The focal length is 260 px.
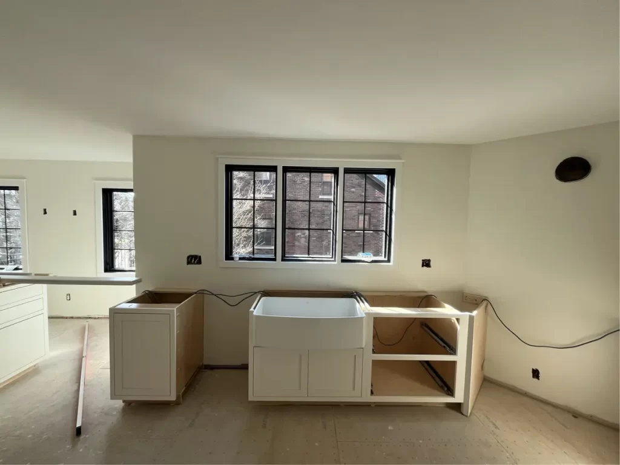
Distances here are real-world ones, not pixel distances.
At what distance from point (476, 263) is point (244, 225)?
237cm

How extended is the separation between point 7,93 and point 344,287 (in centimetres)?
282

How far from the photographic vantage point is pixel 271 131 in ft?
7.59

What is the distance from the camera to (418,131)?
2.23 meters

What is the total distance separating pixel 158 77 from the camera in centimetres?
141

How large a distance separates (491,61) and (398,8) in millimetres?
604

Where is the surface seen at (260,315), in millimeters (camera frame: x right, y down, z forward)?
(-370, 617, 1931)

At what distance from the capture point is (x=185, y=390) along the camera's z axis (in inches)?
88.2

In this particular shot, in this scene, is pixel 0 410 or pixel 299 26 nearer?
pixel 299 26

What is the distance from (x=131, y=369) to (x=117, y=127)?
2.01 metres

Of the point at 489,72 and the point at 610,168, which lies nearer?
the point at 489,72

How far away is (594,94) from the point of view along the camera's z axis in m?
1.52

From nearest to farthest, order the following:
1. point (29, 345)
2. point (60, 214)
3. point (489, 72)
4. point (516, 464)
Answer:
point (489, 72) → point (516, 464) → point (29, 345) → point (60, 214)

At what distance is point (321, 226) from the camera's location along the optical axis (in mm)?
2723

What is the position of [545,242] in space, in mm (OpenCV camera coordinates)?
(1987, 84, 2195)

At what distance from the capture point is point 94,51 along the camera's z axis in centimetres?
119

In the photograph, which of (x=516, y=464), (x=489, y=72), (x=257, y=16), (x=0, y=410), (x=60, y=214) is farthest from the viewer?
(x=60, y=214)

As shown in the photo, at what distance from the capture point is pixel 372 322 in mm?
2014

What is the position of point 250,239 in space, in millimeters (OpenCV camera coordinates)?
(-617, 73, 2723)

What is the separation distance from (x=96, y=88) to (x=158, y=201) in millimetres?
1150

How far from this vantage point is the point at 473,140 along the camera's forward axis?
2432 millimetres

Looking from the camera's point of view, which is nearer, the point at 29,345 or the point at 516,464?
the point at 516,464

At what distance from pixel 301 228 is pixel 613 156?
2.50 meters
